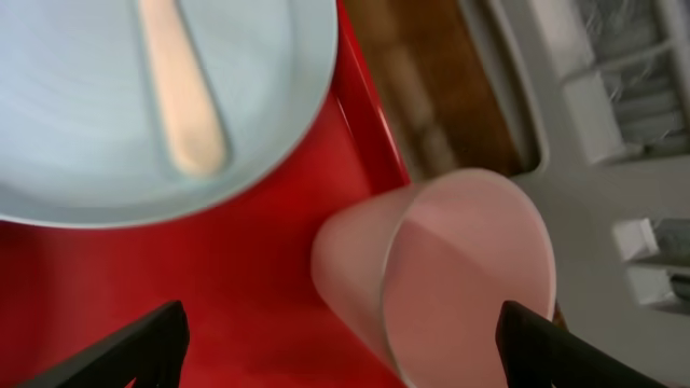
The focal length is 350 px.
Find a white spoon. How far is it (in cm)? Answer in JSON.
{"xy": [190, 120], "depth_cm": 14.8}
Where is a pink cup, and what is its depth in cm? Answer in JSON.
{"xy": [432, 252], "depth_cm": 16.4}
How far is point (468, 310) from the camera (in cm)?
13.8
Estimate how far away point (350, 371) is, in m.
0.18
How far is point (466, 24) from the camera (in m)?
0.23
